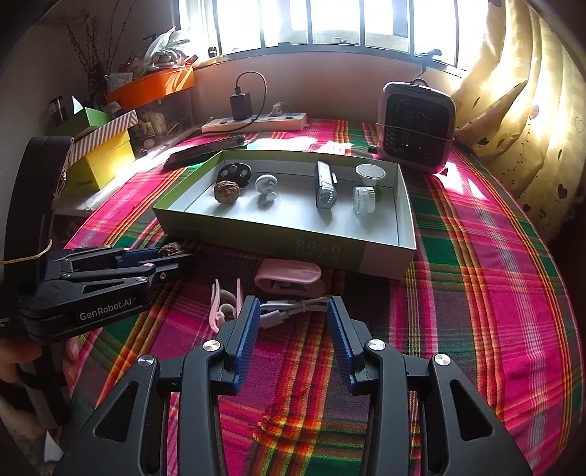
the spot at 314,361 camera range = 12.9 cm
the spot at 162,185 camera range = 31.6 cm
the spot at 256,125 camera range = 45.5 cm
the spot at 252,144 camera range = 39.2 cm
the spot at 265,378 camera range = 12.2 cm
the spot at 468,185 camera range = 27.5 cm
